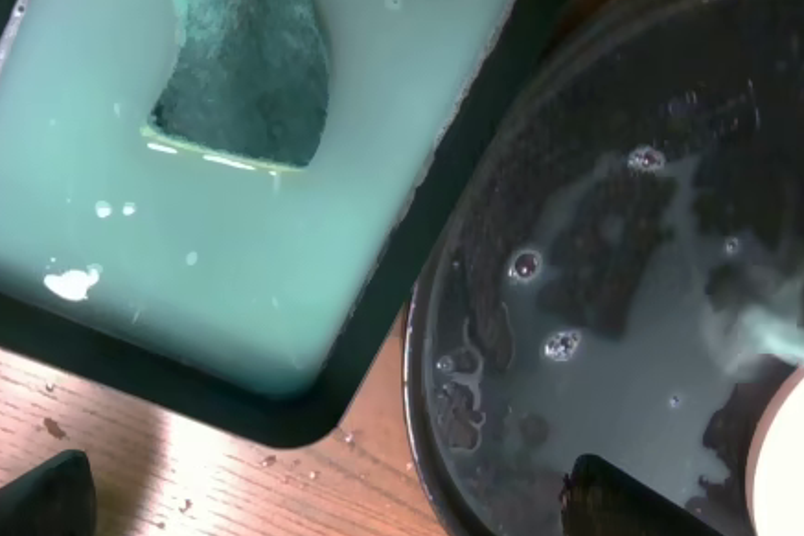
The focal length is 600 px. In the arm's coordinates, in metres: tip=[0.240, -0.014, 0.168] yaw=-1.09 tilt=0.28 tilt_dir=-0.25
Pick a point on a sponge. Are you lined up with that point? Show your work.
Sponge: pixel (243, 52)
Spot straight below the gripper: (252, 254)
Error right in the picture ≈ -0.002 m
Error up in the picture ≈ 0.082 m
Picture right, in the arm's axes = (cos(yaw), sin(yaw)) = (cos(-1.09), sin(-1.09)) = (0.462, -0.887)
Picture up, in the arm's axes = (-sin(yaw), cos(yaw)) = (0.887, 0.462)
Move = error right × picture right + error up × picture up = -0.002 × (0.462, -0.887) + 0.082 × (0.887, 0.462) = (0.072, 0.040) m
New position = tip + move = (0.240, -0.014) + (0.072, 0.040) = (0.312, 0.026) m
Length of the move = √(0.072² + 0.040²) = 0.082 m
Lined up (within 0.02 m)? 0.082 ≥ 0.02, so no
